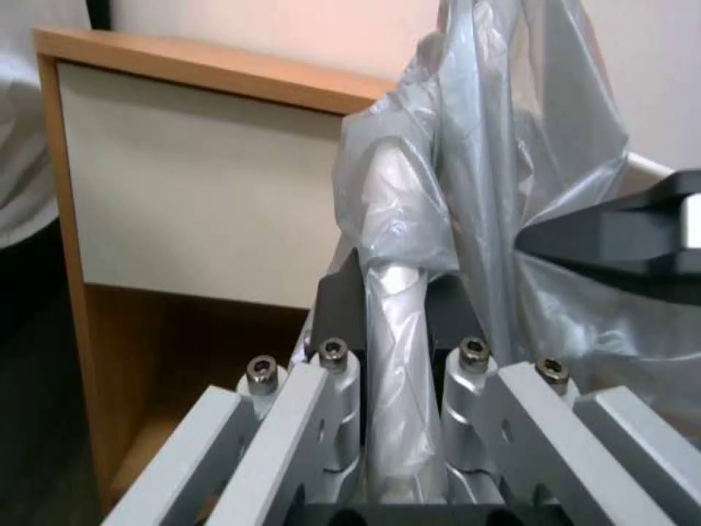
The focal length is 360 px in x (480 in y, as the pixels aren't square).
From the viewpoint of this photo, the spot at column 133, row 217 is 306 millimeters away.
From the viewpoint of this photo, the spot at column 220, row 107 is 284 millimeters away.
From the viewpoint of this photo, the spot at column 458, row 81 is 125 millimeters away.
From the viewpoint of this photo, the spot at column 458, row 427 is 93 millimeters away.
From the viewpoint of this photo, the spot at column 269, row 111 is 287 millimeters away.
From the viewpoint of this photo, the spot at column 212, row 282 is 332 millimeters away.
